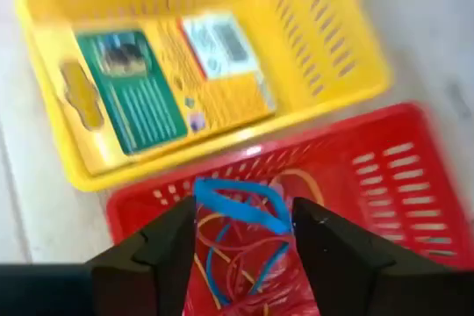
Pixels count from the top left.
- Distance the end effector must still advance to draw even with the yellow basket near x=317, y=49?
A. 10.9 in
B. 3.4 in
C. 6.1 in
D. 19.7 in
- B. 3.4 in
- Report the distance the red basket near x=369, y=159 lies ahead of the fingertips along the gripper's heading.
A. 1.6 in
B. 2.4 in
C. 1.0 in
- B. 2.4 in
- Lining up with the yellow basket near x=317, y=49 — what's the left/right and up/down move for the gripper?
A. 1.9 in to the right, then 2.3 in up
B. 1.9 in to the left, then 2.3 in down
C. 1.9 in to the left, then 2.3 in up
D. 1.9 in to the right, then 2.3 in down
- A. 1.9 in to the right, then 2.3 in up
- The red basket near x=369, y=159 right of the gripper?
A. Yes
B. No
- A. Yes
